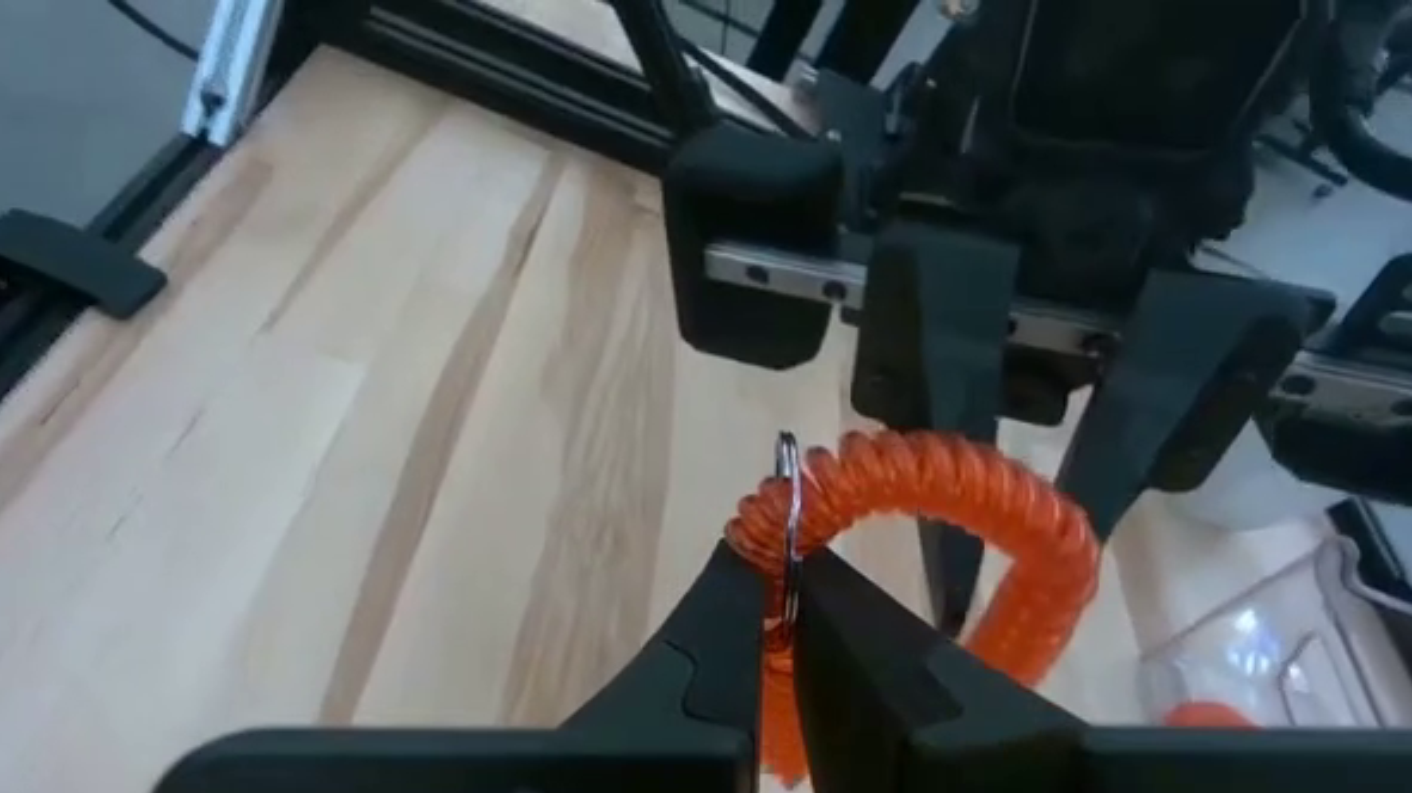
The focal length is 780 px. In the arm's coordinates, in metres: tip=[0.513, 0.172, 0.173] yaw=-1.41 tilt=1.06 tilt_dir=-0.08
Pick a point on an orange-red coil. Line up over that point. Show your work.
Orange-red coil: at (932, 476)
Going straight down, the gripper lands at: (776, 567)
Offset right in the picture: about 0.011 m
Offset up in the picture: about 0.004 m
Picture right, in the arm's axes = (cos(yaw), sin(yaw)) = (cos(-1.41), sin(-1.41)) = (0.160, -0.987)
Picture up, in the arm's axes = (-sin(yaw), cos(yaw)) = (0.987, 0.160)
Move = offset right * picture right + offset up * picture up = 0.011 * (0.160, -0.987) + 0.004 * (0.987, 0.160) = (0.006, -0.010) m
New position = tip + move = (0.513, 0.172) + (0.006, -0.010) = (0.519, 0.162) m
Length of the move = sqrt(0.006^2 + (-0.010)^2) = 0.012 m
Lined up to begin with (within 0.02 m)? 0.012 < 0.02, so yes
